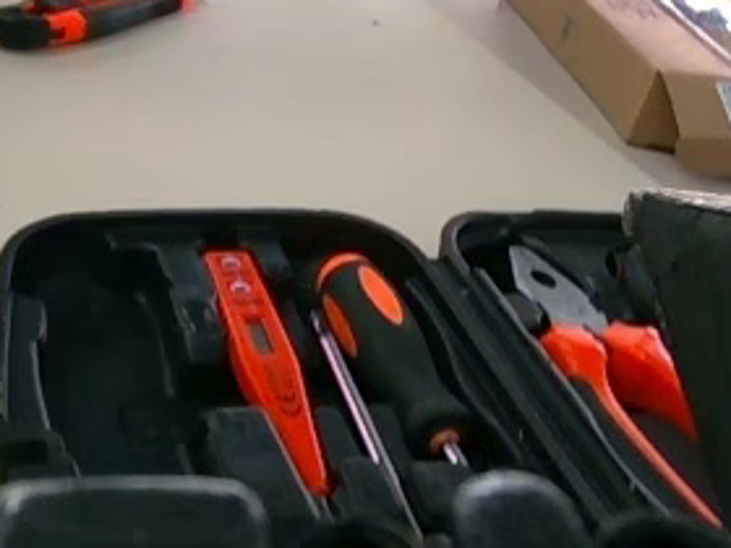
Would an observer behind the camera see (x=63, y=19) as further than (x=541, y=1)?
No

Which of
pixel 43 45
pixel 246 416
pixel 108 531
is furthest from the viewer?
pixel 43 45

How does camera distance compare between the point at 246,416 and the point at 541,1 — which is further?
the point at 541,1

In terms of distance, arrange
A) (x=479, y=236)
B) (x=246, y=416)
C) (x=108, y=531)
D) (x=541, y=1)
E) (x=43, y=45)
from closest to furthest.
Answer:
(x=108, y=531) → (x=246, y=416) → (x=479, y=236) → (x=43, y=45) → (x=541, y=1)

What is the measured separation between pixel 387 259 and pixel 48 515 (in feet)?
1.018

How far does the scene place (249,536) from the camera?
0.051m

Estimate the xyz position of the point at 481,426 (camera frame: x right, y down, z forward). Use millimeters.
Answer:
(31, 41, 294)

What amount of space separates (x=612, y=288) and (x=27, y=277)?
198mm

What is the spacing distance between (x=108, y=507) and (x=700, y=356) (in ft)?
0.196

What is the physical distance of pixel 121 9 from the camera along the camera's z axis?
546 mm

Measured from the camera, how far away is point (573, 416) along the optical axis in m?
0.292

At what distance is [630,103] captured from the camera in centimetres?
56.4

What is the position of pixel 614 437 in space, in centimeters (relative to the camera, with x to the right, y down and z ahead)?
(6.6, 4.3, 28.8)

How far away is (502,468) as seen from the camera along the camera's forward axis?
28.3cm

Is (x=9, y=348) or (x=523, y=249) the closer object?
(x=9, y=348)

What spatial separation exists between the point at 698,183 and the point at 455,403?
0.954 ft

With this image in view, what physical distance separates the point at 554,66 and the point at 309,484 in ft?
1.470

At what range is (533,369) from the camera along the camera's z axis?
0.308m

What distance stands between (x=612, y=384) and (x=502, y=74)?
1.084 ft

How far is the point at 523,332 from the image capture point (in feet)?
1.049

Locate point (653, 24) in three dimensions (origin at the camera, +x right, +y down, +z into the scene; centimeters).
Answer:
(16.8, -14.8, 61.3)

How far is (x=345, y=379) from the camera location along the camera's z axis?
298 millimetres

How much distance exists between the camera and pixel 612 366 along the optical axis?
32.8 centimetres
